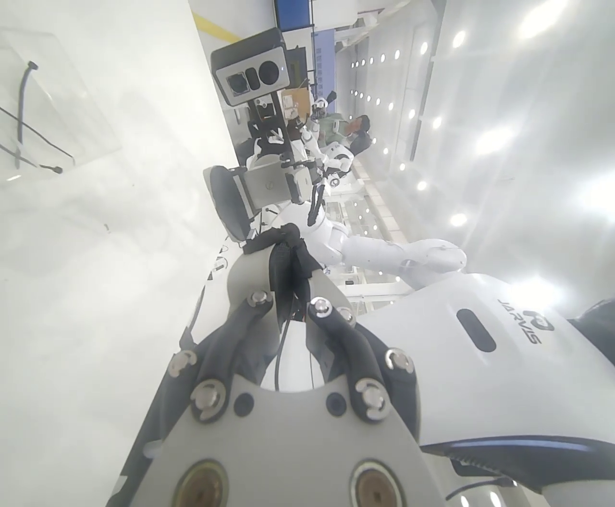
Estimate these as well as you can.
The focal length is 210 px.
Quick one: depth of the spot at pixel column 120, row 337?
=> 0.9 ft
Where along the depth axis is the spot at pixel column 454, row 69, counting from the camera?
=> 13.4 ft
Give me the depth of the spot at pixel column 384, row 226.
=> 18.6 ft
